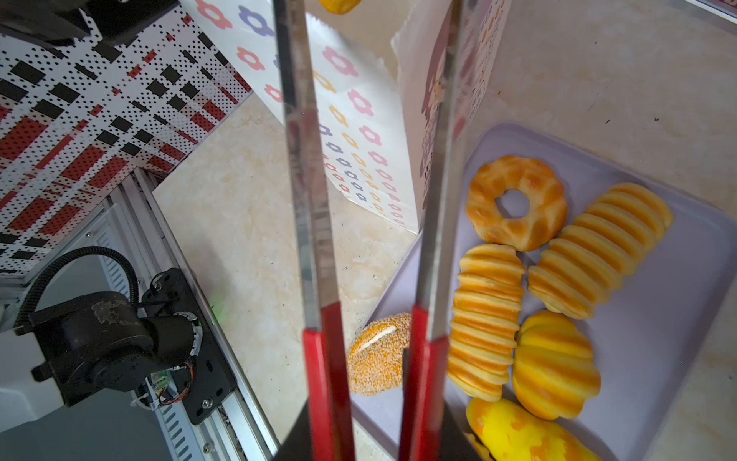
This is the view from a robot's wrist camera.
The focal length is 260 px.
Prompt: Making a two-panel strip of the yellow bun at (374, 352) and the short ridged loaf at (487, 300) arranged as they are in the photo, which panel goes on the right, the yellow bun at (374, 352) or the short ridged loaf at (487, 300)?
Response: the short ridged loaf

Prompt: Scanning sideways across the image, starting from which edge, left or right, would the lilac tray at (646, 332) turn up sooner?
Response: right

Prompt: Does dragging the lilac tray at (646, 332) rightward take it away from the middle of the image?
Response: yes

Prompt: For someone standing across from the camera and looking straight back at it, is the short ridged loaf at (487, 300) to the left or right of the yellow bun at (374, 352)?
Response: left

